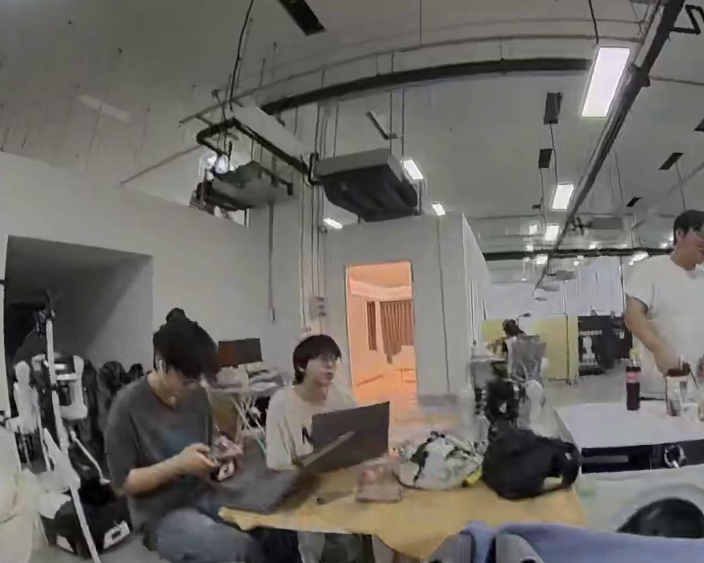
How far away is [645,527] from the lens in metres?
0.767

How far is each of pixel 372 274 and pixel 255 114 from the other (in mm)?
3434

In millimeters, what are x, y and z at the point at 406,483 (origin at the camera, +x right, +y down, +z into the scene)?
(133, 573, 1017)

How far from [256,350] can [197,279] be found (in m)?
1.275

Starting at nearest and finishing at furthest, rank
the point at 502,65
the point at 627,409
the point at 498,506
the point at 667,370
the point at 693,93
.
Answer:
the point at 498,506, the point at 667,370, the point at 627,409, the point at 502,65, the point at 693,93

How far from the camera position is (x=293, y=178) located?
635.3 centimetres

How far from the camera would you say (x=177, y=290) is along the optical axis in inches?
191.02

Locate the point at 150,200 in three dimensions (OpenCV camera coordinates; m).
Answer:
(-2.548, -1.079, 4.619)

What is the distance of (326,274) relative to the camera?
6.556 metres

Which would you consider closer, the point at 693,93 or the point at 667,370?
the point at 667,370

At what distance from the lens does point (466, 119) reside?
6.692m

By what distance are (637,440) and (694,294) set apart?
2.946ft

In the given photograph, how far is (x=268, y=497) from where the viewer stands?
0.976 meters

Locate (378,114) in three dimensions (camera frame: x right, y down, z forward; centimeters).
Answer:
(31.1, -297.1, 676.8)

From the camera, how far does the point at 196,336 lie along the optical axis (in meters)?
1.319

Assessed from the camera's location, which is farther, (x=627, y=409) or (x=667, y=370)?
(x=627, y=409)

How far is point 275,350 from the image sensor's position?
6.098 m

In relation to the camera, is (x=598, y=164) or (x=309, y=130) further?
(x=309, y=130)

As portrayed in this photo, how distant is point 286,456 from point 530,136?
748.7 cm

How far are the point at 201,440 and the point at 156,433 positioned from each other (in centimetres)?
20.0

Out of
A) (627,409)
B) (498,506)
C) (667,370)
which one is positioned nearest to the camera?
(498,506)

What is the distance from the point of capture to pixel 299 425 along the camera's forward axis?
1.654 meters

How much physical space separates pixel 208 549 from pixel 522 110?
7.327m
